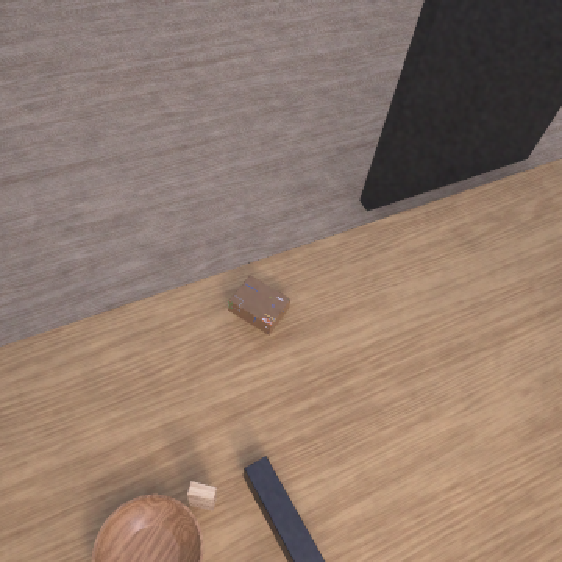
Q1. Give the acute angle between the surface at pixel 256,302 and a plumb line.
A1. 90 degrees

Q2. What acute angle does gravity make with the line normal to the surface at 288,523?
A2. 0 degrees

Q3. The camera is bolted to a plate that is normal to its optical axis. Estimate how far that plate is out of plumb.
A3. 56 degrees

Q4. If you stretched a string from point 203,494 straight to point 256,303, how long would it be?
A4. 9.5 in

